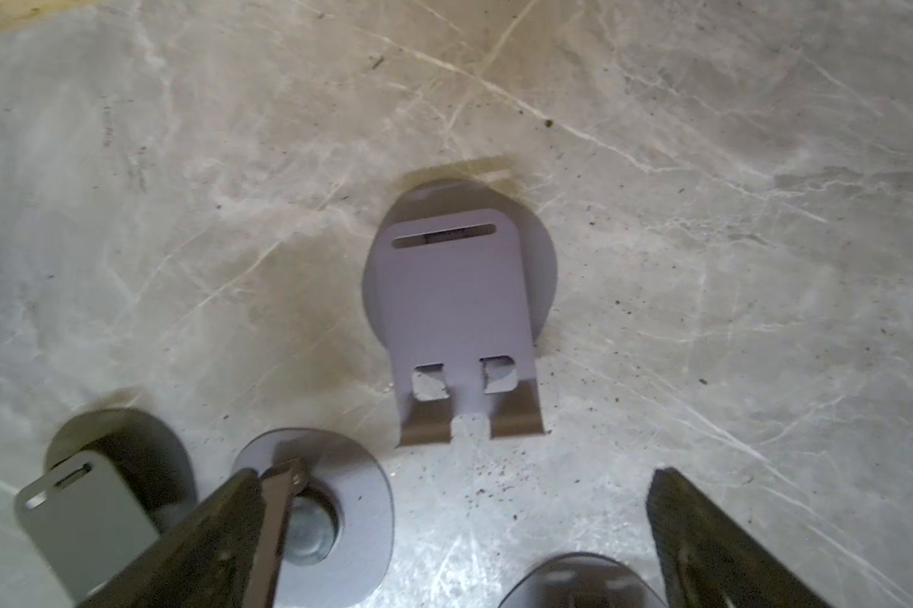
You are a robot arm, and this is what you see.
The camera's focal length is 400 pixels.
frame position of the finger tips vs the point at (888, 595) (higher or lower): higher
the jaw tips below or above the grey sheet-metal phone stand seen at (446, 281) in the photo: below
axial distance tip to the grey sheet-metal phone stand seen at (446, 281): 8.1 centimetres
